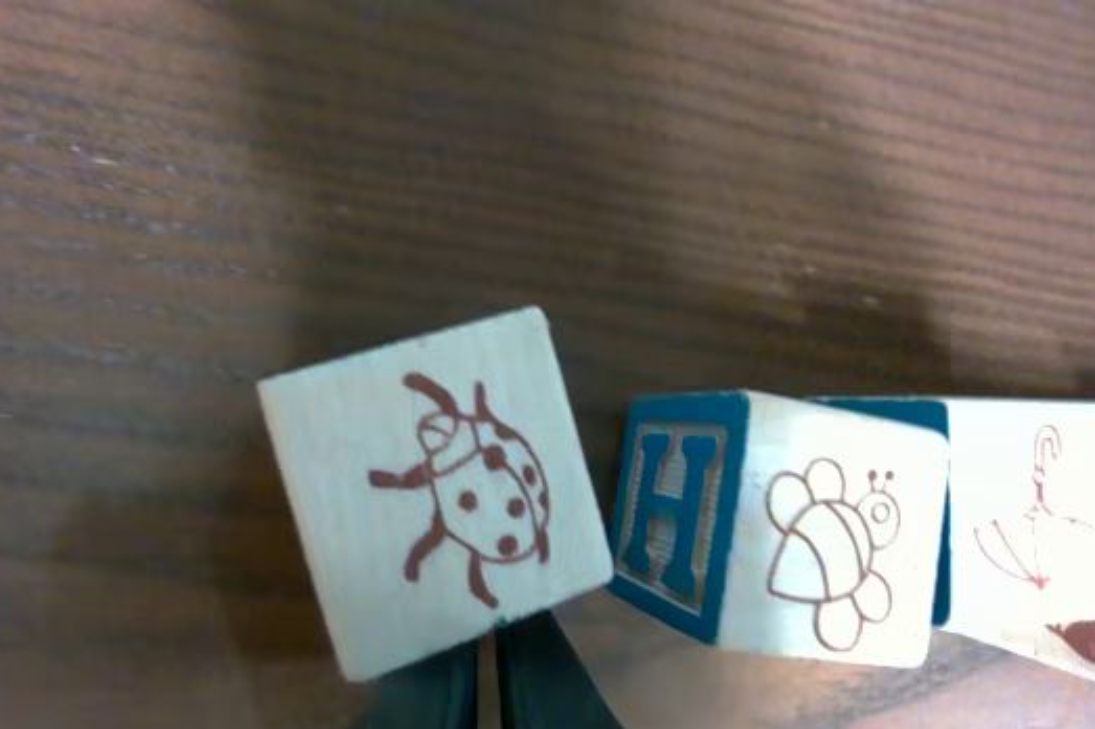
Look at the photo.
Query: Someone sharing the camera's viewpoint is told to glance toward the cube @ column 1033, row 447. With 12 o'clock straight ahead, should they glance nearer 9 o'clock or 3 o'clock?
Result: 3 o'clock
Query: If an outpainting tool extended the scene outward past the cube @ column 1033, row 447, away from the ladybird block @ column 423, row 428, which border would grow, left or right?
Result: Right
